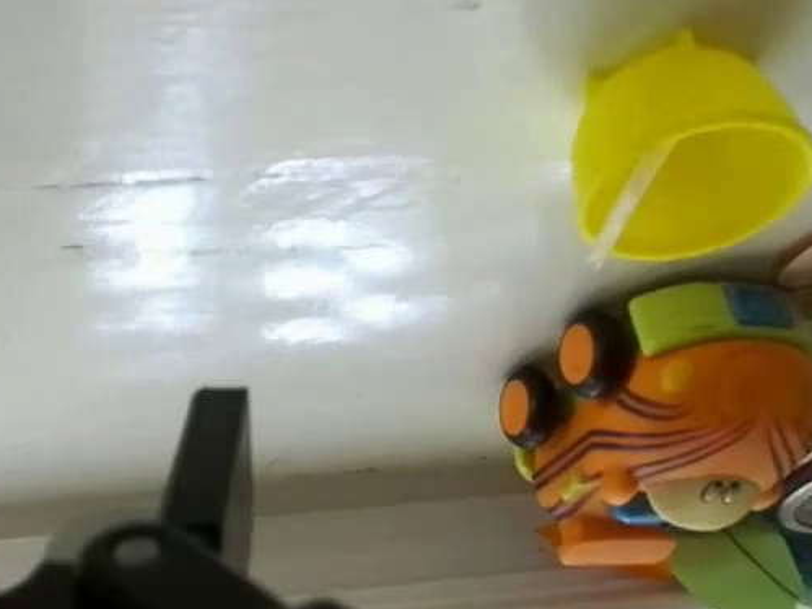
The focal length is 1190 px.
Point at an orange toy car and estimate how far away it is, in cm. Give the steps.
Pixel: (664, 427)
Endpoints: (625, 308), (720, 528)
Size in the image = √((720 - 625)² + (528 - 308)²) = 240 px
Real size ≈ 8.2 cm
Depth = focal length · real size / size in the image = 1190 · 8.2 / 240 = 40.7 cm
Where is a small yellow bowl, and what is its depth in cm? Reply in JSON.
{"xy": [687, 101], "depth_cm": 27.0}
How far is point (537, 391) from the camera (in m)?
0.43
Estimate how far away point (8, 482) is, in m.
0.49
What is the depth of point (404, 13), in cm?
27.1
